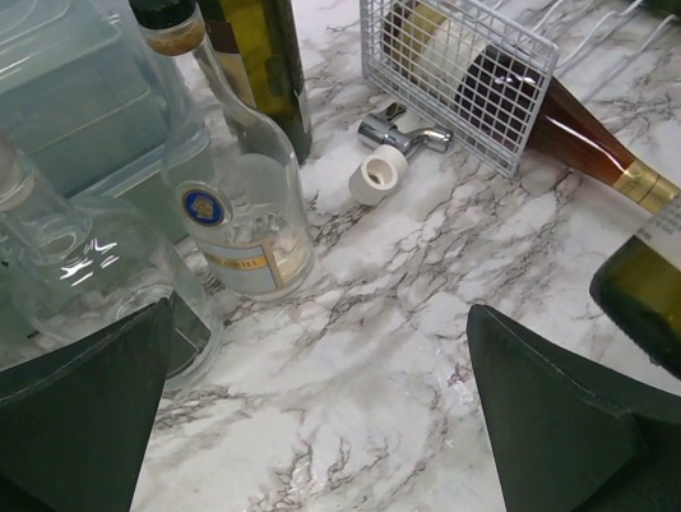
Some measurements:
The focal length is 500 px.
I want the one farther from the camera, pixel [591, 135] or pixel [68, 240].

Pixel [591, 135].

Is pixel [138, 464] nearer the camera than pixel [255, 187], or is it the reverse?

Pixel [138, 464].

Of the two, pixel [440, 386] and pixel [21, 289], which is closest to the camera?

Pixel [21, 289].

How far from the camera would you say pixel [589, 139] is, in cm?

41.8 cm.

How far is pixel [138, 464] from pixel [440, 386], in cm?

29.0 cm.

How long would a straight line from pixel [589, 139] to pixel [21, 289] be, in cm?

43.2 cm.

